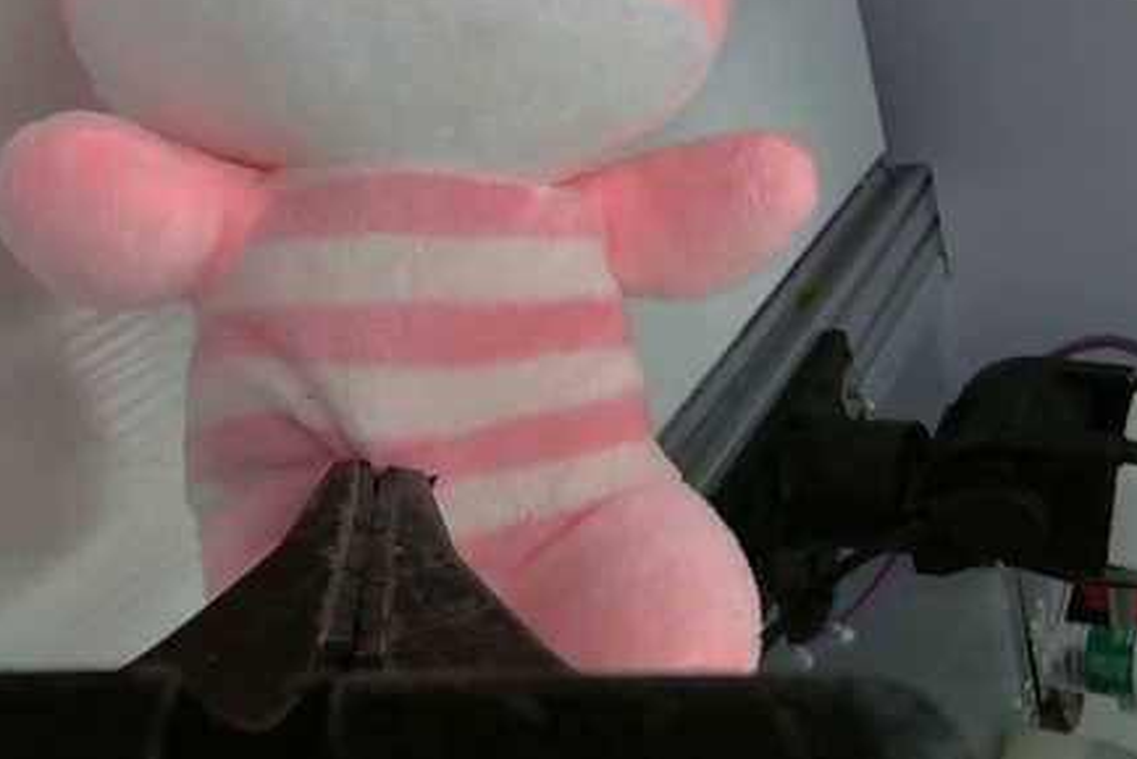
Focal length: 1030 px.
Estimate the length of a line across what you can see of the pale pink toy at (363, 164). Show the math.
Real size ≈ 11.7 cm
Edge pixels: (43, 123), (803, 222)
Size in the image = sqrt((803 - 43)^2 + (222 - 123)^2) = 766 px
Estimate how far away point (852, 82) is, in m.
0.606
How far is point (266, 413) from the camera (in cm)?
14.8
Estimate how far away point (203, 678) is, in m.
0.074
